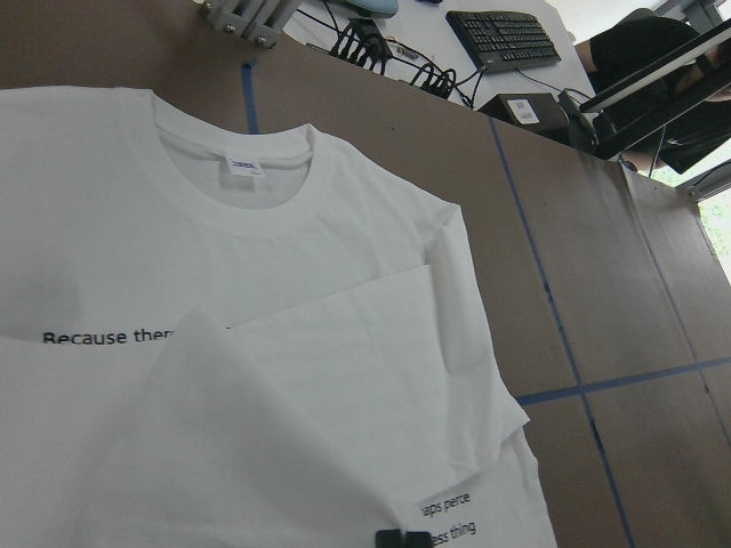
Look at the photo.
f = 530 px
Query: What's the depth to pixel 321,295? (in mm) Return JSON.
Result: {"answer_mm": 441}
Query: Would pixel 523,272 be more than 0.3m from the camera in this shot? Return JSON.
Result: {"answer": true}
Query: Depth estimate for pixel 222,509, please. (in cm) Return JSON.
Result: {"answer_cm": 24.0}
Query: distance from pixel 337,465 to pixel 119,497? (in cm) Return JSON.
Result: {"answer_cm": 11.6}
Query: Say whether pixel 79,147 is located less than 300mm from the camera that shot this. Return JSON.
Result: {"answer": false}
